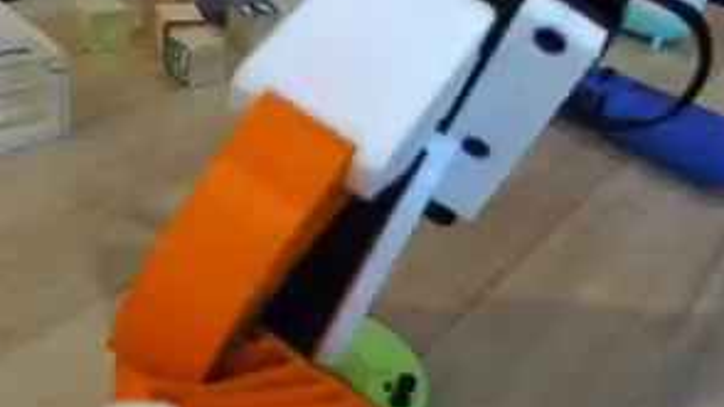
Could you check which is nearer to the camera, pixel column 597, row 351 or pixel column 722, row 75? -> pixel column 597, row 351
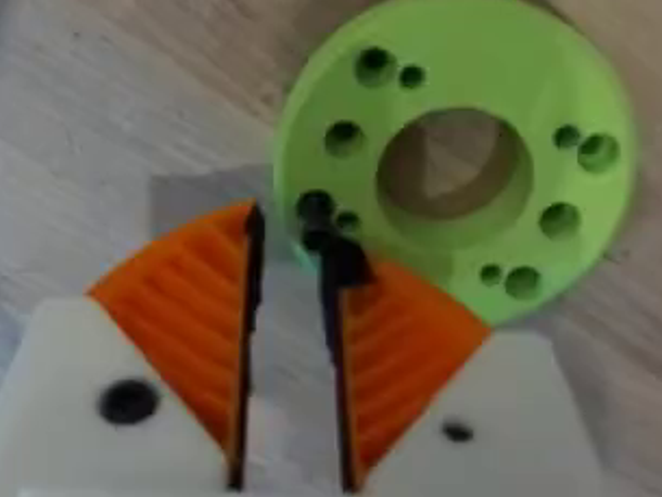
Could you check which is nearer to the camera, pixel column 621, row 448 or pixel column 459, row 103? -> pixel column 459, row 103
